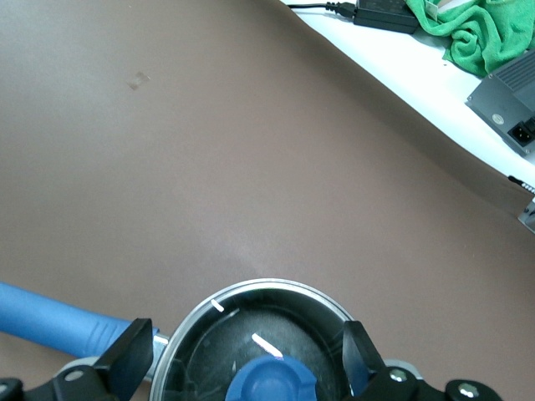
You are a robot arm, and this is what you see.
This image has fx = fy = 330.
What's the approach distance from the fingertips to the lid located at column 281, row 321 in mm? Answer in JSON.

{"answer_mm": 99}

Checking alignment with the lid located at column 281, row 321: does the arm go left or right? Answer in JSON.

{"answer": "right"}

